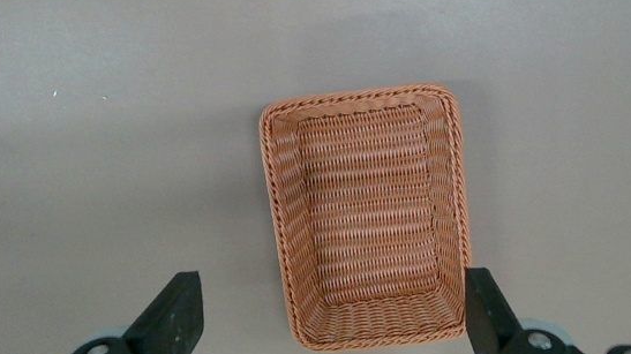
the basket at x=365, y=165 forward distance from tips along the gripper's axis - 43.6 centimeters
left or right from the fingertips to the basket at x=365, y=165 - right
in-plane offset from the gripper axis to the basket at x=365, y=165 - right 1.6 centimeters, down 5.9 centimeters
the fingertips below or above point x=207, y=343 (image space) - above
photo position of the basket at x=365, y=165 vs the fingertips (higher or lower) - higher
